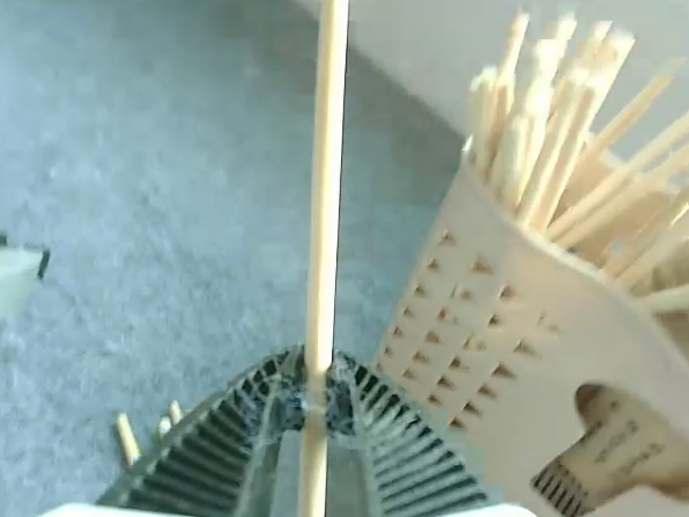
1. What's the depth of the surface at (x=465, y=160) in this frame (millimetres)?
181 millimetres
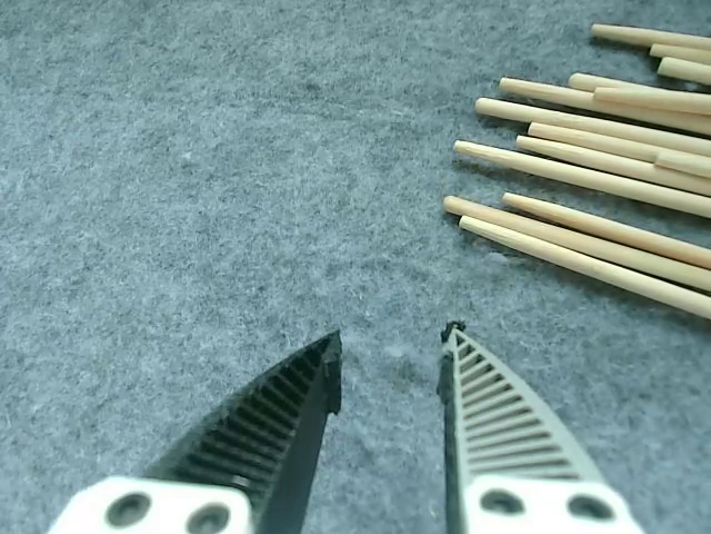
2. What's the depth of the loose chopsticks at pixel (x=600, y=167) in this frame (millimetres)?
162 millimetres
